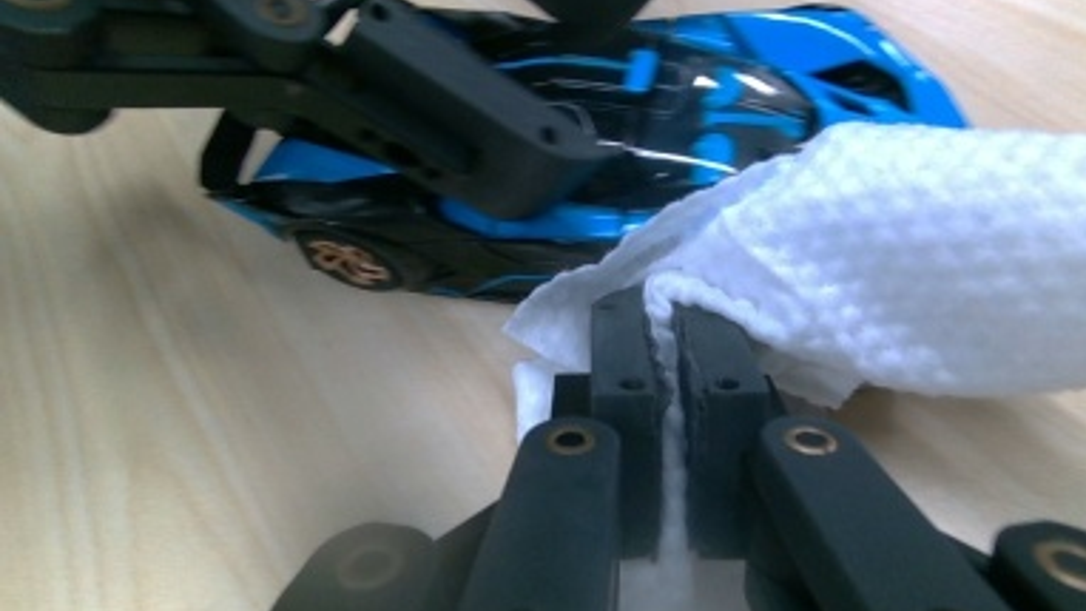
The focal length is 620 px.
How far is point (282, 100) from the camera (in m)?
0.081
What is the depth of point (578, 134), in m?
0.092
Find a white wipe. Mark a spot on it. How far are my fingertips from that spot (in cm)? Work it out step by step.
Where the fingertips would meet: pixel (651, 339), depth: about 11.2 cm
White wipe: pixel (965, 285), depth: about 6.5 cm
Ahead = object depth - fingertip depth = 6.5 - 11.2 = -4.7 cm
Right of the fingertips: about 2.9 cm
Down from the fingertips: about -0.8 cm
Distance = sqrt(ahead^2 + right^2 + down^2) = sqrt((-4.7)^2 + 2.9^2 + (-0.8)^2) = 5.6 cm
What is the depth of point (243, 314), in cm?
14.3
